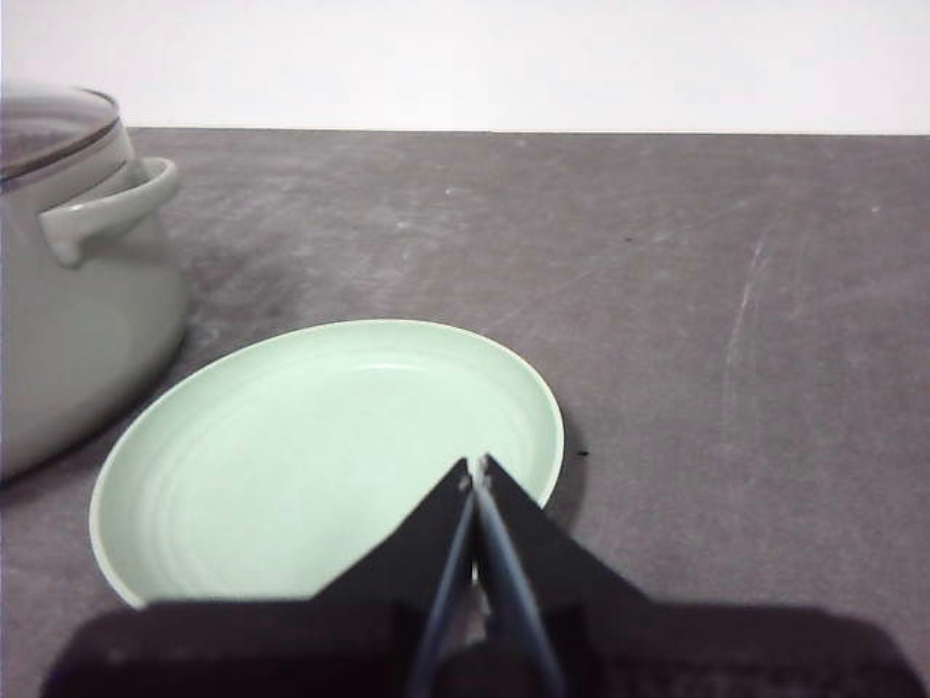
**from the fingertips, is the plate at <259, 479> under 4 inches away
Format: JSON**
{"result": false}

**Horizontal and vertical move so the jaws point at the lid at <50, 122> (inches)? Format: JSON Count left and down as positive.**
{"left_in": 10.3, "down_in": -2.2}

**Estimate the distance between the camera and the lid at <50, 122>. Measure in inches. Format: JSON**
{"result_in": 15.9}

